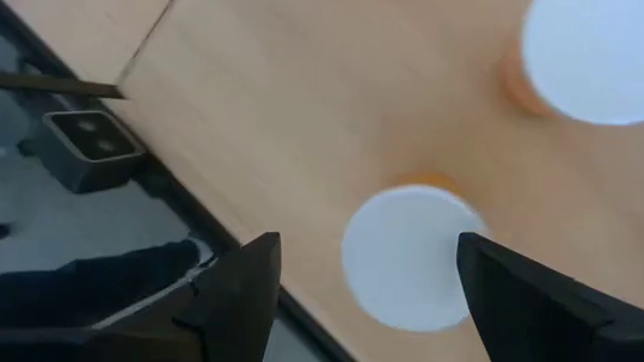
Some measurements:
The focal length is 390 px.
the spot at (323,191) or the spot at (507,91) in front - The spot at (507,91)
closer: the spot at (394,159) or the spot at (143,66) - The spot at (394,159)
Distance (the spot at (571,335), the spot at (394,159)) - 4.8 in
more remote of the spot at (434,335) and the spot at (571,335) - The spot at (434,335)
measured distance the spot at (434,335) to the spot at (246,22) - 6.9 in
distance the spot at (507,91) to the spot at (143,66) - 7.1 in
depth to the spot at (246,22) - 7.4 in
